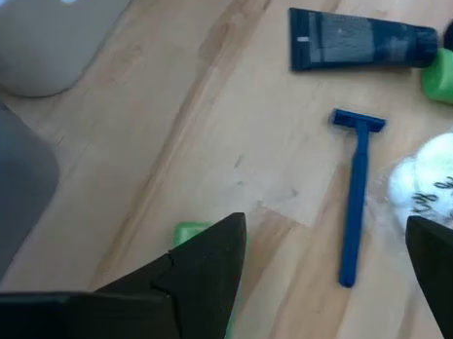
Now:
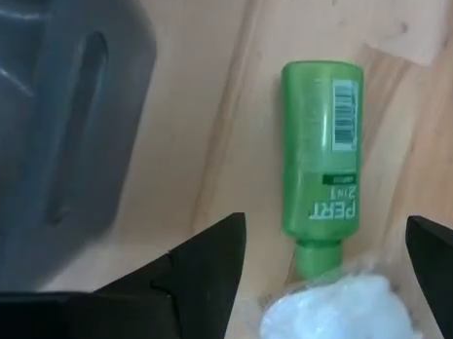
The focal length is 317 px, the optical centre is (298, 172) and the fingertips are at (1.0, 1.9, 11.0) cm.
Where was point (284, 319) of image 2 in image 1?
out of view
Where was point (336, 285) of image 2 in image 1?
out of view
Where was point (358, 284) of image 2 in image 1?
out of view
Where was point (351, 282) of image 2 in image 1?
out of view
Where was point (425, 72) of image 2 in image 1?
[307, 231]
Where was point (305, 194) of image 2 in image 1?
out of view
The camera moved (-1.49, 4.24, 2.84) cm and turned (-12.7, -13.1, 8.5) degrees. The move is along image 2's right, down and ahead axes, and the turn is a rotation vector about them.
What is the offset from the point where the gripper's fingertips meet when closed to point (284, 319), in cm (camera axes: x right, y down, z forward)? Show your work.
Match in image 1: out of view, so can't triangulate
Estimated depth ≈ 14.8 cm
Right of the camera = (x − centre x) × depth ÷ focal length = (284 − 298) × 14.8 ÷ 317 = -0.7 cm
Down from the camera = (y − centre y) × depth ÷ focal length = (319 − 172) × 14.8 ÷ 317 = 6.9 cm
From the fingertips = (right, down, depth) − fingertips = (-0.7, 6.9, 14.8) − (1.0, 1.9, 11.0) = (-1.7, 5.0, 3.8) cm
Between the fingers? no
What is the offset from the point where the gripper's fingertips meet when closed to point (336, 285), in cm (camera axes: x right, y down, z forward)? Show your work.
Match in image 1: out of view, so can't triangulate
Estimated depth ≈ 14.8 cm
Right of the camera = (x − centre x) × depth ÷ focal length = (336 − 298) × 14.8 ÷ 317 = 1.8 cm
Down from the camera = (y − centre y) × depth ÷ focal length = (285 − 172) × 14.8 ÷ 317 = 5.3 cm
From the fingertips = (right, down, depth) − fingertips = (1.8, 5.3, 14.8) − (1.0, 1.9, 11.0) = (0.8, 3.4, 3.8) cm
Between the fingers? no
